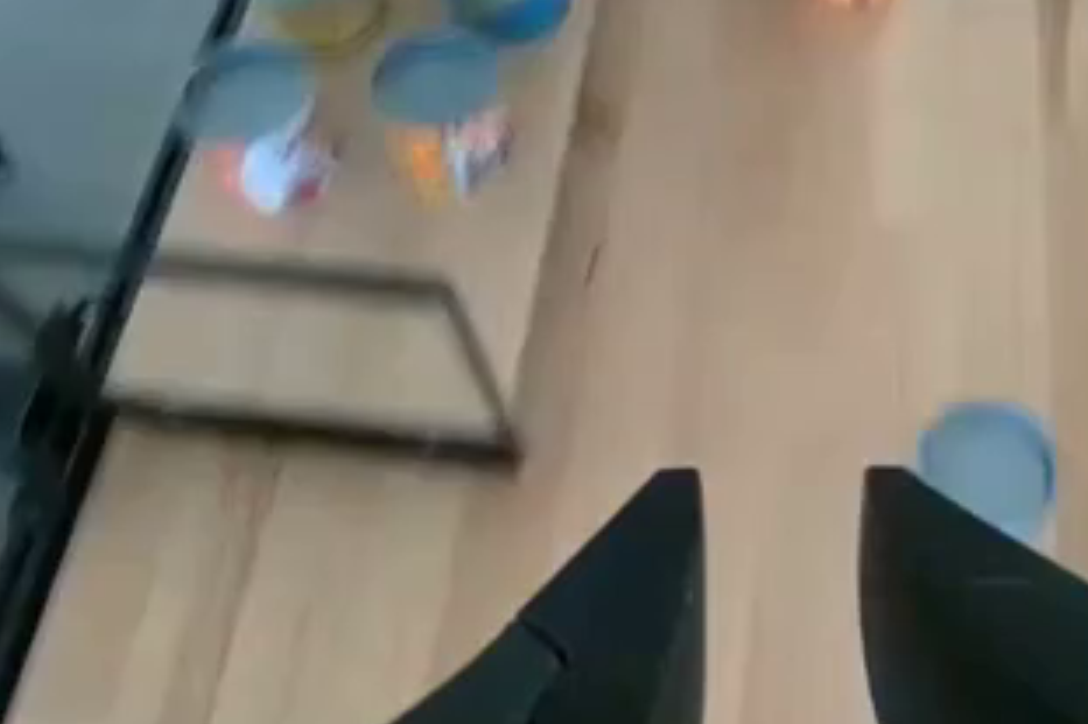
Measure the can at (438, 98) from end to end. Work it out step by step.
True size ≈ 8.3 cm
Edge pixels: (427, 32), (456, 197)
Apparent size = √((456 - 427)² + (197 - 32)²) = 168 px
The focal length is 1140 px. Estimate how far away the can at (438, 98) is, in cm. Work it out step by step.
Depth = focal length · true size / apparent size = 1140 · 8.3 / 168 = 56.3 cm
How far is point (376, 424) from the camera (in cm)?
53.0
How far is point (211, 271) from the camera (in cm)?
56.2
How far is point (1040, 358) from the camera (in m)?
0.575
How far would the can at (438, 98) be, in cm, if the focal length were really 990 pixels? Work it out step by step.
Depth = focal length · true size / apparent size = 990 · 8.3 / 168 = 48.9 cm
